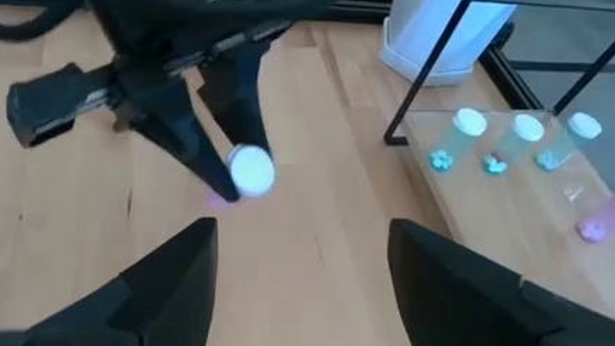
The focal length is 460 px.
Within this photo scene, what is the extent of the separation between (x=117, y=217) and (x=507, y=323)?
37.0cm

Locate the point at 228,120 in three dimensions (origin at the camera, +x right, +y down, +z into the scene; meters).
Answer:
(-0.048, -0.032, 0.275)

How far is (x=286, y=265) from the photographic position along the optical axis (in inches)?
15.79

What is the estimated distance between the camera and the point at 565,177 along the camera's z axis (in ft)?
1.637

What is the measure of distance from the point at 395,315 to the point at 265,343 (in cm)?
11.6

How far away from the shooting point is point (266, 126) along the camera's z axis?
497 millimetres

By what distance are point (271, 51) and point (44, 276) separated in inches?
14.59

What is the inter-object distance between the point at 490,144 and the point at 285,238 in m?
0.241

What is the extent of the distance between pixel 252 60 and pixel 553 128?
16.41 inches

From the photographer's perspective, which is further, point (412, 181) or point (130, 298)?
point (412, 181)

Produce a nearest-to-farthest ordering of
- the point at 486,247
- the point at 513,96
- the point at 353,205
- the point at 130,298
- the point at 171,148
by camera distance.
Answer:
the point at 130,298
the point at 171,148
the point at 486,247
the point at 353,205
the point at 513,96

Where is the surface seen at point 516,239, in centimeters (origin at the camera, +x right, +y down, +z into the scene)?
(18.3, 5.9, 43.0)

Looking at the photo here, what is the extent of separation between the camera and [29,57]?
46.5 centimetres

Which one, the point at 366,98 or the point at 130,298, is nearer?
the point at 130,298

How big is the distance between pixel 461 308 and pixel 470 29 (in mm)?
523

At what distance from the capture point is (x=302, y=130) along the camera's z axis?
50.8cm

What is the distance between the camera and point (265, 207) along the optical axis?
0.432 metres

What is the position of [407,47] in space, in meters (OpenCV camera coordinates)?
(0.123, -0.156, 0.585)

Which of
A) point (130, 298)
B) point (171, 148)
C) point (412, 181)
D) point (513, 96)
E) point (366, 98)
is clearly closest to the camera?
point (130, 298)

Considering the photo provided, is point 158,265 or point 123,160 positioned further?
point 123,160

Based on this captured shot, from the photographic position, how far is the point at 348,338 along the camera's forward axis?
0.378m

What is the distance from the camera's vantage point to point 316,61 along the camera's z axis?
58.9cm

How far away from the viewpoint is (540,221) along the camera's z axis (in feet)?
1.480
